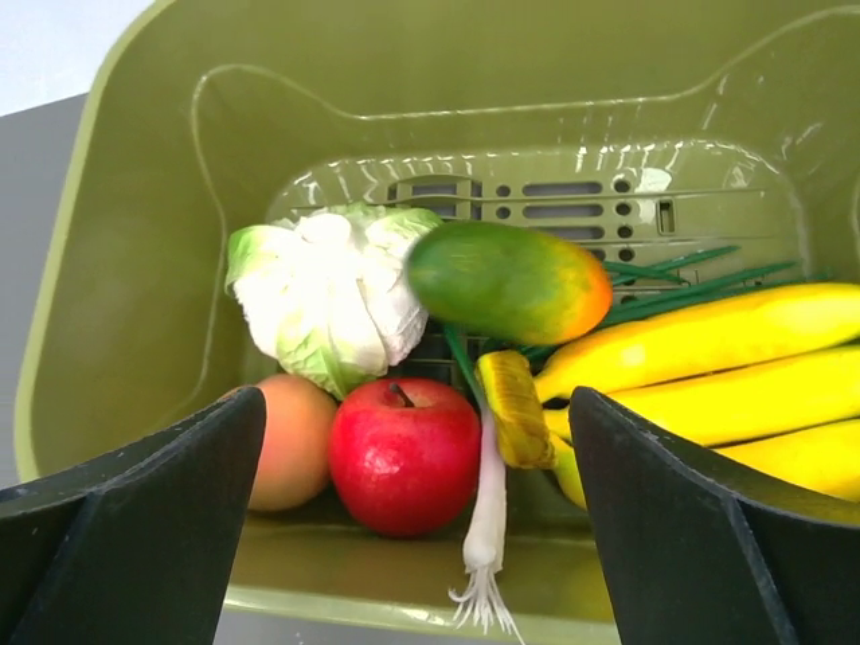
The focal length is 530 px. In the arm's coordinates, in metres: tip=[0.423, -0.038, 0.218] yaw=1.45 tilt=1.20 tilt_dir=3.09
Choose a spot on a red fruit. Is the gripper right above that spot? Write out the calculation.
Red fruit: at (401, 460)
Where the gripper would land: (455, 436)
Offset right in the image: about -0.023 m
Offset up in the image: about -0.011 m
Image right, in the arm's axes = (cos(yaw), sin(yaw)) = (cos(1.45), sin(1.45)) = (0.121, 0.993)
Image up, in the arm's axes = (-sin(yaw), cos(yaw)) = (-0.993, 0.121)
Move = offset right * image right + offset up * image up = -0.023 * (0.121, 0.993) + (-0.011) * (-0.993, 0.121) = (0.008, -0.024) m
Target = tip + move = (0.423, -0.038) + (0.008, -0.024) = (0.431, -0.062) m
Length of the move = sqrt(0.008^2 + (-0.024)^2) = 0.025 m
Lined up (within 0.02 m)? 0.025 >= 0.02, so no
